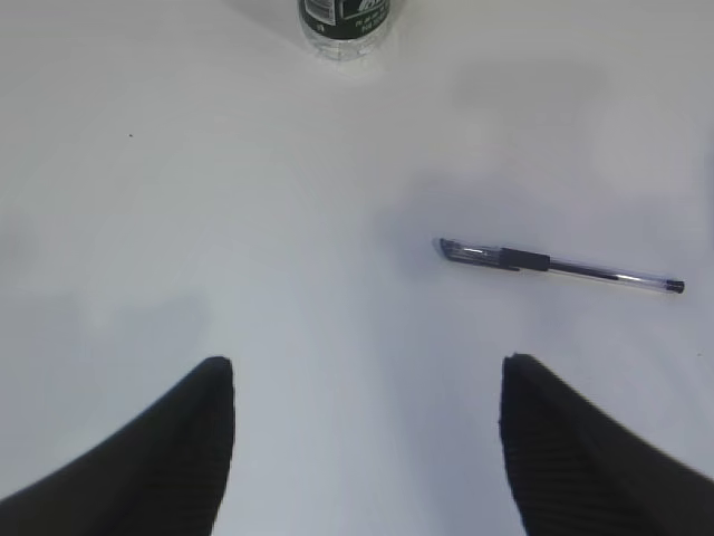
If a push sent the pen at (494, 257) sliding away from the bottle at (346, 28), which direction would it head from the camera's viewpoint, right or left? right
Between the pen at (494, 257) and the bottle at (346, 28), which has the smaller pixel column number, counting from the image's left edge: the bottle at (346, 28) or the pen at (494, 257)? the bottle
